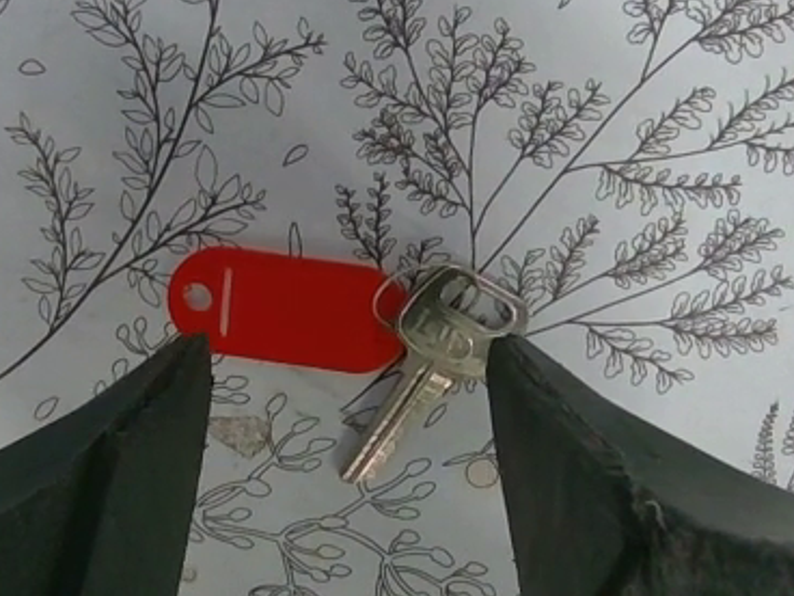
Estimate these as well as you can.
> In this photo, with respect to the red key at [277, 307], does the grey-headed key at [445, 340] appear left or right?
right
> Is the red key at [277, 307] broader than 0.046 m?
no
